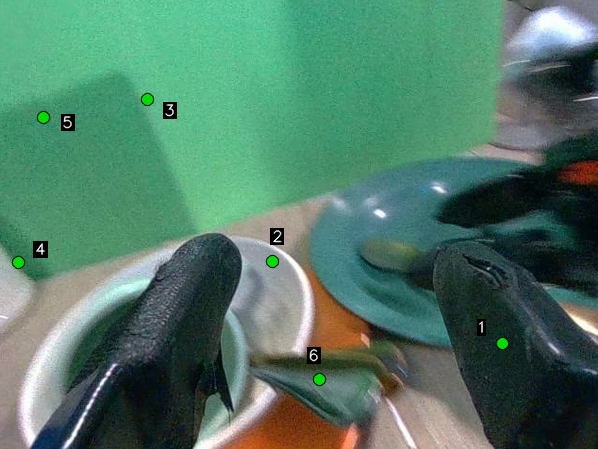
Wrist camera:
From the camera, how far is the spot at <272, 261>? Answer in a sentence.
I'd say 0.250 m.
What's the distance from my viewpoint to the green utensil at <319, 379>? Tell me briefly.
Close to 0.153 m.
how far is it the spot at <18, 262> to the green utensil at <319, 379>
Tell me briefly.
Looks like 0.389 m.
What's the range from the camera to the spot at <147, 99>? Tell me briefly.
Around 0.356 m.
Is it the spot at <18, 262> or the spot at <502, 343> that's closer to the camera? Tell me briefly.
the spot at <502, 343>
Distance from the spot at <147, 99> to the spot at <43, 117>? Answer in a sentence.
I get 0.090 m.
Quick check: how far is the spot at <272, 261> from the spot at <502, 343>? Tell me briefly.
Straight line: 0.188 m.
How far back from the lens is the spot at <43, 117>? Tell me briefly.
Close to 0.344 m.
